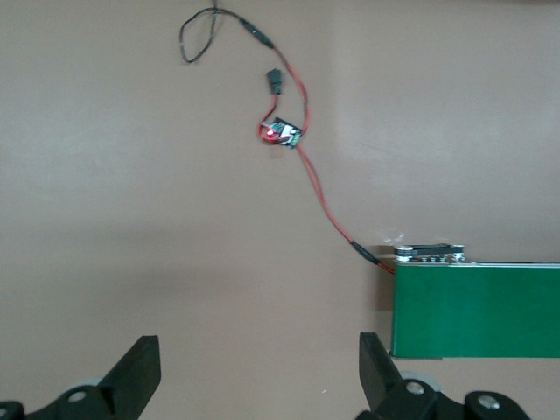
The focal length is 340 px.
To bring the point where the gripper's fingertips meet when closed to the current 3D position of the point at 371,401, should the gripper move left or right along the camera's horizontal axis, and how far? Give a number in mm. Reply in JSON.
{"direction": "right", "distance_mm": 44}

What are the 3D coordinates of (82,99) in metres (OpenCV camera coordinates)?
(-0.326, -0.187, 0.548)

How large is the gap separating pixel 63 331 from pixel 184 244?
263 millimetres

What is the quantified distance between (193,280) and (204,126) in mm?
261

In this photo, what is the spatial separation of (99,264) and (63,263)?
6.1 centimetres

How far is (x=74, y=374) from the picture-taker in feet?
1.95

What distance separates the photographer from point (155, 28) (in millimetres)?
539

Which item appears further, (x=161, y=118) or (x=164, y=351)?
(x=164, y=351)

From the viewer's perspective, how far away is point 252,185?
569mm

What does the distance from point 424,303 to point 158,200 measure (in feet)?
1.51

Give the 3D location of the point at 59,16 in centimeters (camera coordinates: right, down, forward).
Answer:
(-35.3, -31.3, 53.3)

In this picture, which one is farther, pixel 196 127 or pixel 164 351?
pixel 164 351

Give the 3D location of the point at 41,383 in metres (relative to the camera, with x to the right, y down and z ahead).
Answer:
(-0.425, 0.300, 0.593)

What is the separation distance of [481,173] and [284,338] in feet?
1.46

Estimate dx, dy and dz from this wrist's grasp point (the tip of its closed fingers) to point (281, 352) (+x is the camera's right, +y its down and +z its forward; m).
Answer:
(0.008, 0.183, 0.435)

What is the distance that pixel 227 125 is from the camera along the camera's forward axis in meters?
0.56

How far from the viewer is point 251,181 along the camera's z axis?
568 millimetres

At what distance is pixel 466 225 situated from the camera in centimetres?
58.4

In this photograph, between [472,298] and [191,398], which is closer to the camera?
[472,298]

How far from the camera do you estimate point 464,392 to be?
0.61 meters

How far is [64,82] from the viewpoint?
0.54 m

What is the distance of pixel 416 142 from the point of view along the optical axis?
568 mm

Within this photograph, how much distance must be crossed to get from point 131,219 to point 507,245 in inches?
25.58

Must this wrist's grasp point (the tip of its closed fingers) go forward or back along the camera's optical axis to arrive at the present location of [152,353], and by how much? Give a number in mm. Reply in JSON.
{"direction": "back", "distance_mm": 21}

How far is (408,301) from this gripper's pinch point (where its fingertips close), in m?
0.42
